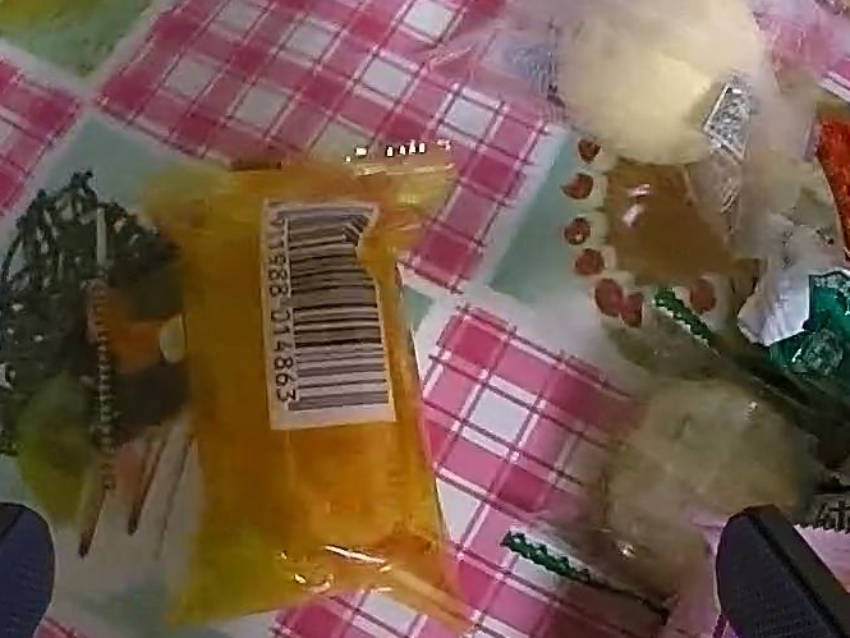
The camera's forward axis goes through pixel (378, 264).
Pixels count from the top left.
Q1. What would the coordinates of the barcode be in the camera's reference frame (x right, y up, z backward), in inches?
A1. (-0.4, -0.2, -5.8)

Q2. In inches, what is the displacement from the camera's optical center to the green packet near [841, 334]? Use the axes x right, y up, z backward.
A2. (3.7, -0.4, -5.5)

